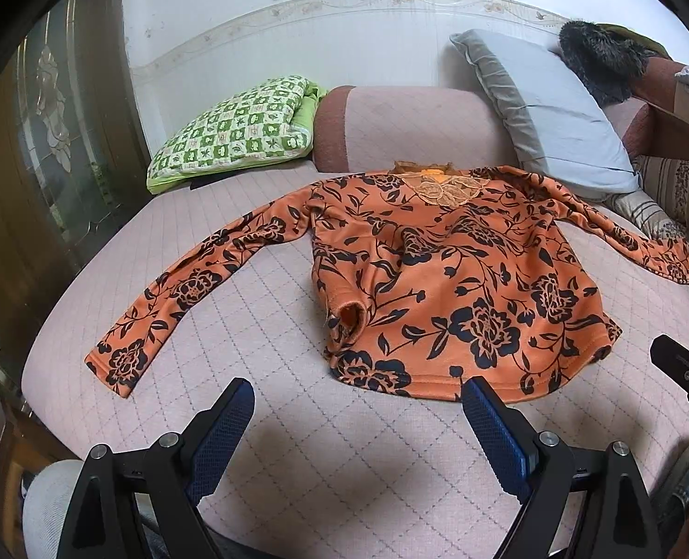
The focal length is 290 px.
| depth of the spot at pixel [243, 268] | 416 mm |
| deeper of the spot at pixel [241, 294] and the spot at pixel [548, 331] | The spot at pixel [241, 294] |
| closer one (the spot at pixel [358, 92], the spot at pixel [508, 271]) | The spot at pixel [508, 271] |
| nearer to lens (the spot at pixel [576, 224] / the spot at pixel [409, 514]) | The spot at pixel [409, 514] |
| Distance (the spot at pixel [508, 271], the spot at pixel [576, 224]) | 283 mm |
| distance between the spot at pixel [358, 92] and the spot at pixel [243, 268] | 632 mm |
